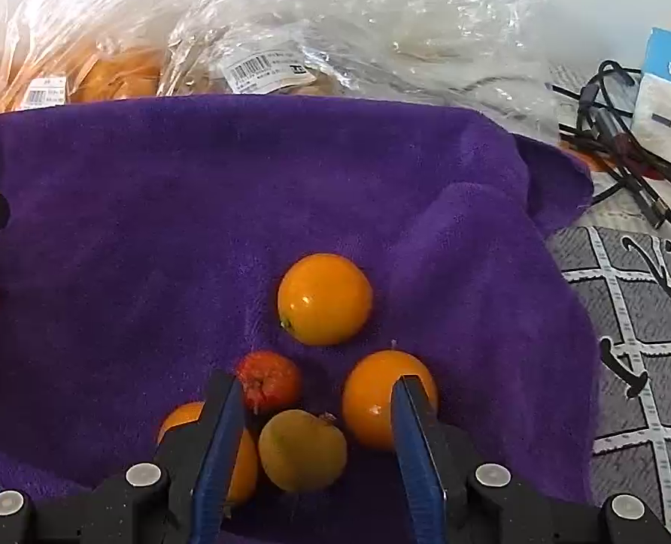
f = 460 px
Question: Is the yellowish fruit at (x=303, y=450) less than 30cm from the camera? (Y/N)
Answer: Y

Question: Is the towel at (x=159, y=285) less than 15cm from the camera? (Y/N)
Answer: N

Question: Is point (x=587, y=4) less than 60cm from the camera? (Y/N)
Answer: Y

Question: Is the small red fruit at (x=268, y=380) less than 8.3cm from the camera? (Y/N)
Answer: N

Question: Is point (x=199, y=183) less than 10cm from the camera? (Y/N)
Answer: N

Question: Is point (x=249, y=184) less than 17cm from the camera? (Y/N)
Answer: N

